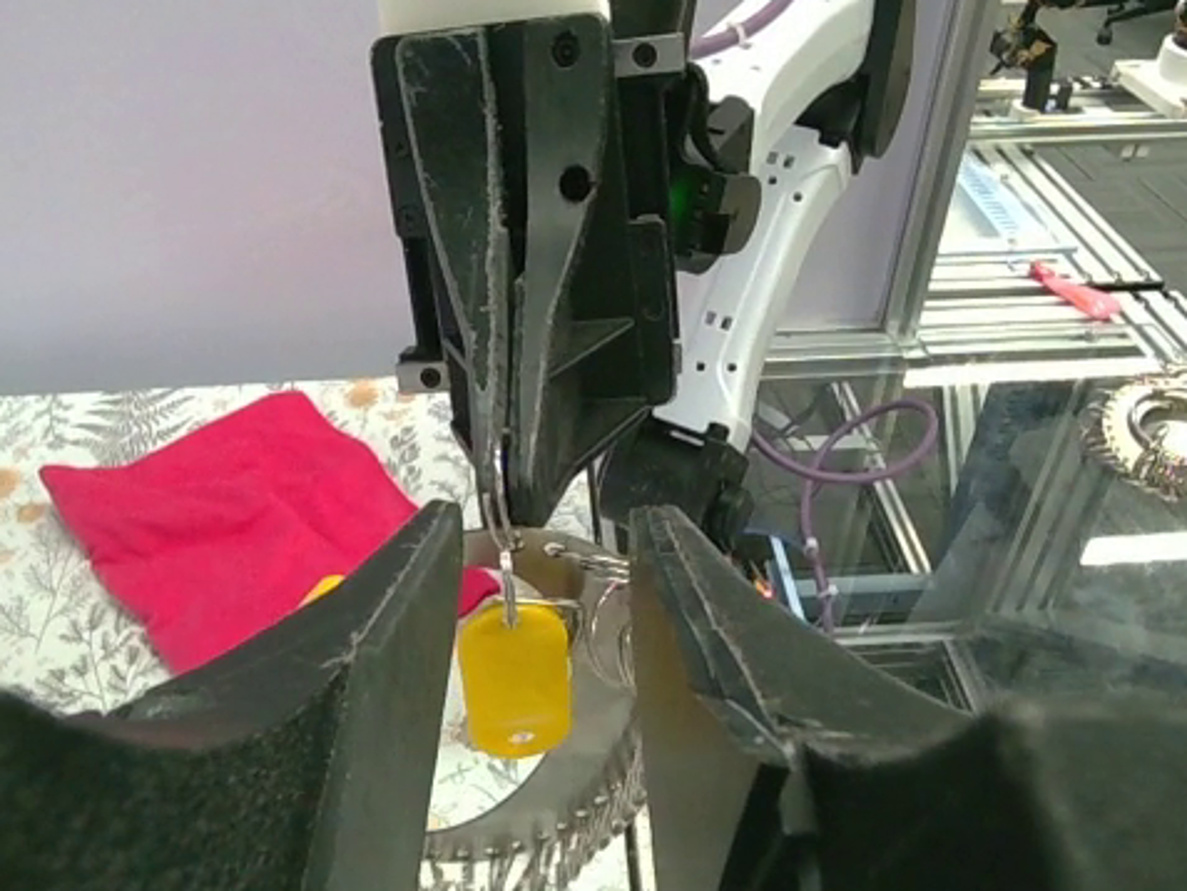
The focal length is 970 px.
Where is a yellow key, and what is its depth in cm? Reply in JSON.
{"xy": [516, 665], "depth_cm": 18.4}
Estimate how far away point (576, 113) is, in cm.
22.2
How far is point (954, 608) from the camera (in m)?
0.65
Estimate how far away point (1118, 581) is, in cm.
66.7
